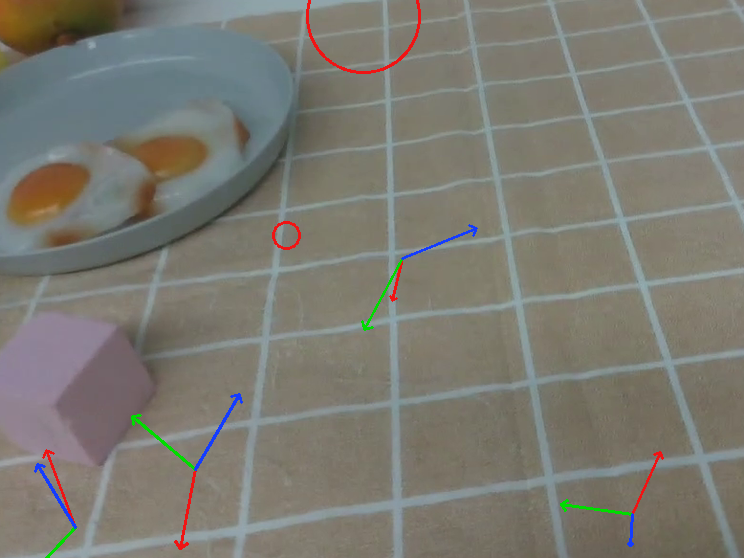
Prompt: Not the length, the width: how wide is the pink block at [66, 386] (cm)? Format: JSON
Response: {"value_cm": 4.7}

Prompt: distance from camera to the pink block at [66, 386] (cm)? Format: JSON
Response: {"value_cm": 27.0}

